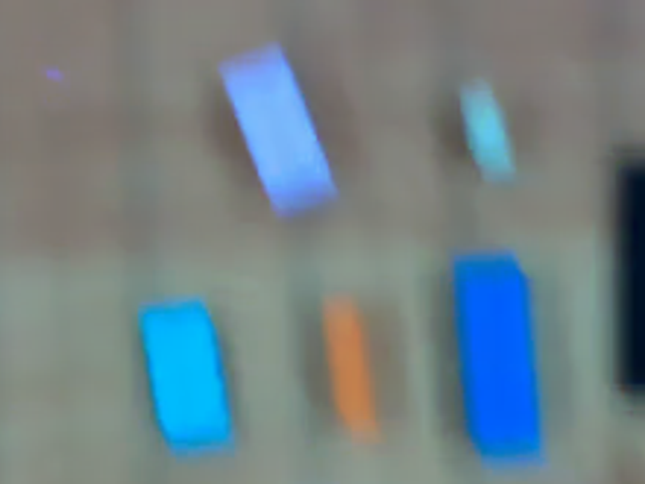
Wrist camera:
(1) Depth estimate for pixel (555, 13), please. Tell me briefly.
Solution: Pixel (555, 13) sits about 32.9 cm away.
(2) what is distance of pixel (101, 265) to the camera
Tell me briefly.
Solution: Somewhere near 33.8 cm.
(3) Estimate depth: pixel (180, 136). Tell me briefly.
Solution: Estimated at 33.7 cm.
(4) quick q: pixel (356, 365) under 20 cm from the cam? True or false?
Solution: false
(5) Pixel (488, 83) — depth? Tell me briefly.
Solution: Depth: 33.0 cm.
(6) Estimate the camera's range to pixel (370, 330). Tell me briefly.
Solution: That's 33.1 cm.
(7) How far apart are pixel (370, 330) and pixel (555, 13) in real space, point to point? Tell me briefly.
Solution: Around 9.2 cm, point to point.
